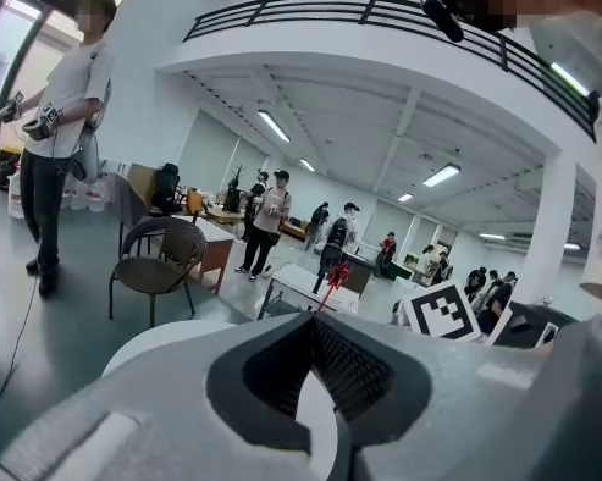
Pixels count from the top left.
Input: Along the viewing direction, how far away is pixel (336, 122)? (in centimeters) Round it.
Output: 279 cm
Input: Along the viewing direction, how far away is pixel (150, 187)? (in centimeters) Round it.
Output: 298 cm
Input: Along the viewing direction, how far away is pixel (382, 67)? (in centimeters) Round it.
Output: 102 cm
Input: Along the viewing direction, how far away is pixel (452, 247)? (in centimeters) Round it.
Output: 382 cm
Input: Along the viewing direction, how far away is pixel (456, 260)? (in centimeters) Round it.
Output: 382 cm
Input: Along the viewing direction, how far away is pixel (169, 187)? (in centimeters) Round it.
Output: 327 cm
